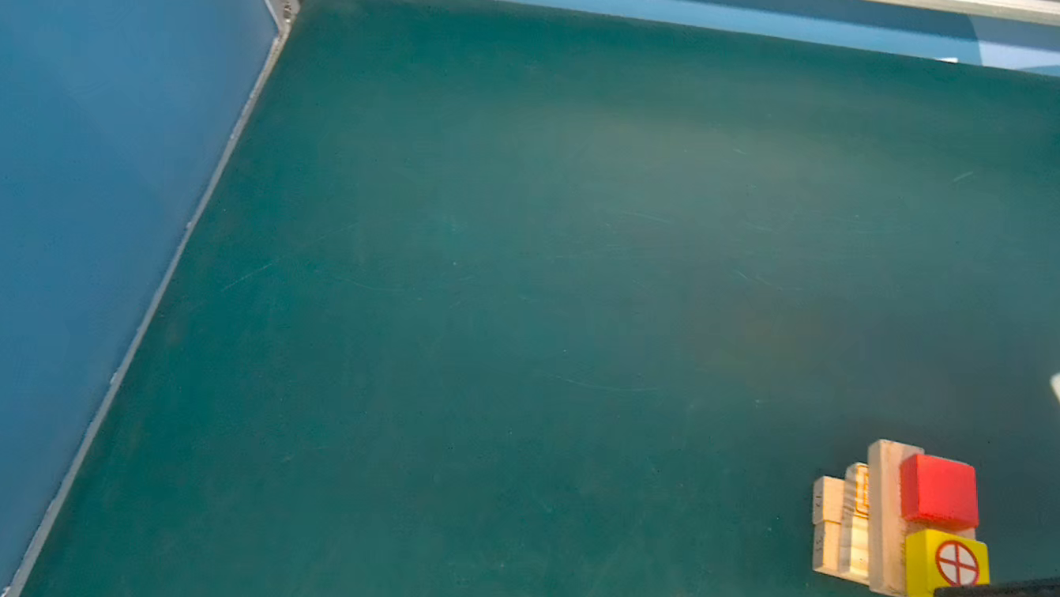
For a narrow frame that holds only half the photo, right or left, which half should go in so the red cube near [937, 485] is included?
right

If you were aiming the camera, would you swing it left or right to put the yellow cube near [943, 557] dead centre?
right

